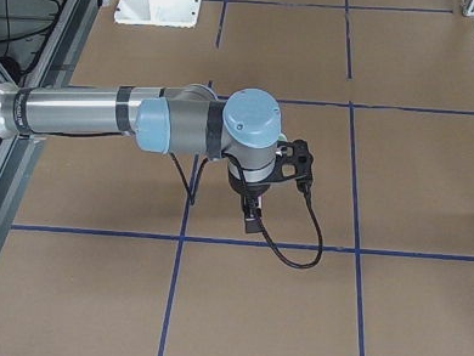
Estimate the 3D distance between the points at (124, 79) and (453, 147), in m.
0.92
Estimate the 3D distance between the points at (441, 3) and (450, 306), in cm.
96.1
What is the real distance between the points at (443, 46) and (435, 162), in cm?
41.2
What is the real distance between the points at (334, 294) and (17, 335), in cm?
65.6
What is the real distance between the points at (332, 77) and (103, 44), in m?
0.70
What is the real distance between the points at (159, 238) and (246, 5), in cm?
80.1
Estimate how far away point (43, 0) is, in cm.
254.2
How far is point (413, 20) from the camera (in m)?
1.44
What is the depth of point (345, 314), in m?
0.93
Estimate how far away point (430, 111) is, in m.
1.23
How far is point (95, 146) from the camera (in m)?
1.16
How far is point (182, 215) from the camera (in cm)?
105.7
